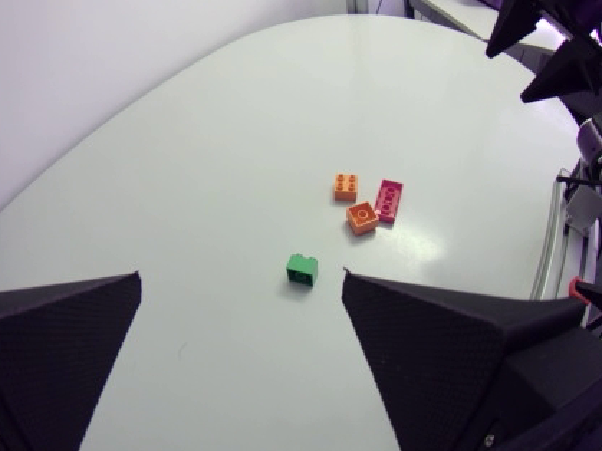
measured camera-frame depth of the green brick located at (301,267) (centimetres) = 36
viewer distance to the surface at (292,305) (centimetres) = 37
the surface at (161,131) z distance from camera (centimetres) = 59
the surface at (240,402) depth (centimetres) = 31
